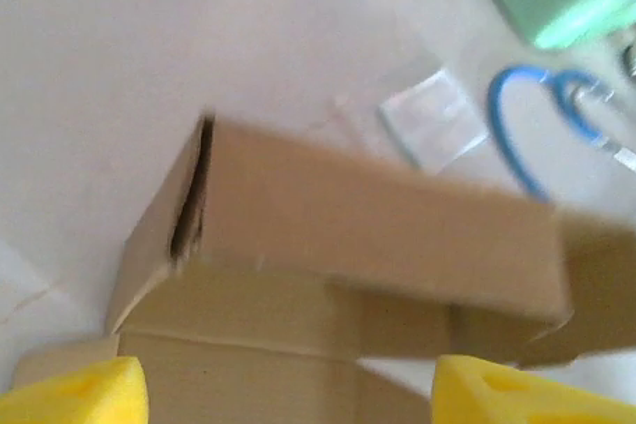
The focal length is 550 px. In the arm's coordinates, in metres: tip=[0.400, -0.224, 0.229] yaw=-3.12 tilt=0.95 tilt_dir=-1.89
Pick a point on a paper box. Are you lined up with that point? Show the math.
Paper box: at (286, 261)
Spot straight below the gripper: (110, 412)
Gap right in the picture ≈ 0.026 m
Gap up in the picture ≈ 0.039 m
Picture right, in the arm's axes = (cos(yaw), sin(yaw)) = (cos(-3.12), sin(-3.12)) = (-1.000, -0.022)
Picture up, in the arm's axes = (-sin(yaw), cos(yaw)) = (0.022, -1.000)
Move = gap right * picture right + gap up * picture up = 0.026 * (-1.000, -0.022) + 0.039 * (0.022, -1.000) = (-0.025, -0.040) m
New position = tip + move = (0.400, -0.224) + (-0.025, -0.040) = (0.375, -0.264) m
Length of the move = sqrt((-0.025)^2 + (-0.040)^2) = 0.047 m
Lined up (within 0.02 m)? 0.047 >= 0.02, so no
